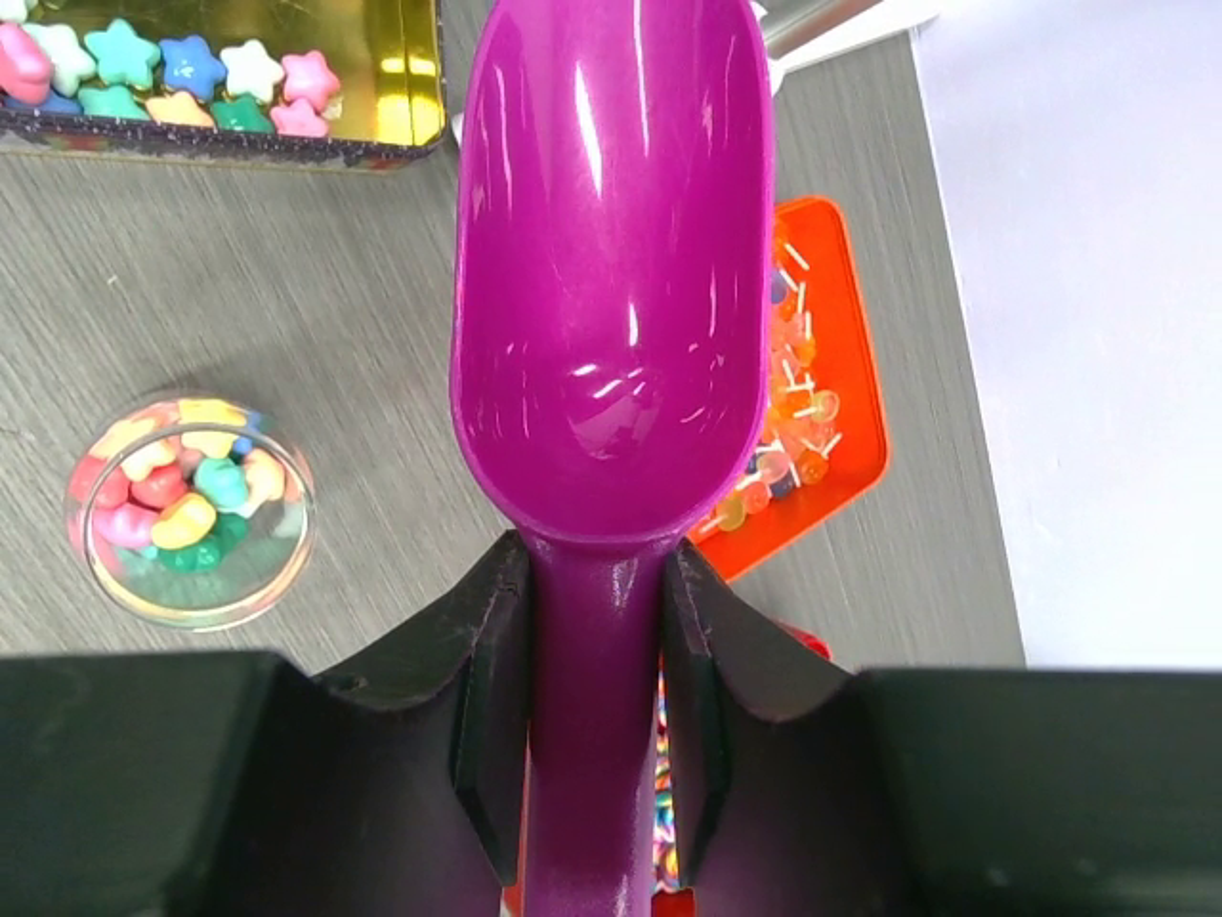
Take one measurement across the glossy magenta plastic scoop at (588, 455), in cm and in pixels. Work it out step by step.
Physical size ~ 4.9 cm
Edge pixels: (465, 451), (744, 462)
Size in pixels = sqrt((744 - 465)**2 + (462 - 451)**2) = 279 px
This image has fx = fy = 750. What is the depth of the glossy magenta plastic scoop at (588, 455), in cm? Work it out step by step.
Depth = focal length * physical size / size in pixels = 750 * 4.9 / 279 = 13.2 cm
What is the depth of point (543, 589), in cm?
13.0
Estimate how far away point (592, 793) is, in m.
0.133
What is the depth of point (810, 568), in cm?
53.8
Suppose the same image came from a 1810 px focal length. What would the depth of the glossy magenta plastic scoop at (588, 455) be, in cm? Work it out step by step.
Depth = focal length * physical size / size in pixels = 1810 * 4.9 / 279 = 31.8 cm
